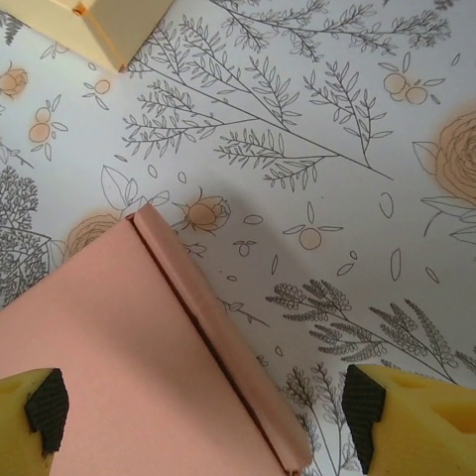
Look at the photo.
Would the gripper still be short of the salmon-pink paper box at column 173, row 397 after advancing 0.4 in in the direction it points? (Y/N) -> Y
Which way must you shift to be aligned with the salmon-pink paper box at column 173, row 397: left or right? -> left
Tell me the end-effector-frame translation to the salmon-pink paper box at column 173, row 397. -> 0.4 in left, 1.1 in down, 0.9 in forward
